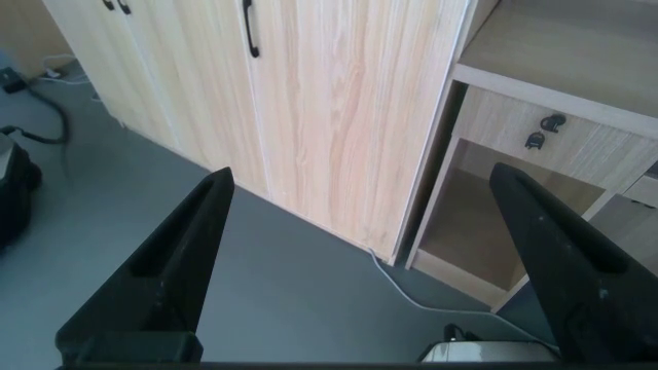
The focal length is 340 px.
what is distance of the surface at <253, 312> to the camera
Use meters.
1.027 meters

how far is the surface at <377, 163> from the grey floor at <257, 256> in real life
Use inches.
22.9 inches

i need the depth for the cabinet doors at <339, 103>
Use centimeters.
71.8 centimeters

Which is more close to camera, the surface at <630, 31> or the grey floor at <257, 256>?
the surface at <630, 31>

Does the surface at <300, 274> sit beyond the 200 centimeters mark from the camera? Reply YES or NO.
NO

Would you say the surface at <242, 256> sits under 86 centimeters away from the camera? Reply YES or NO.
NO

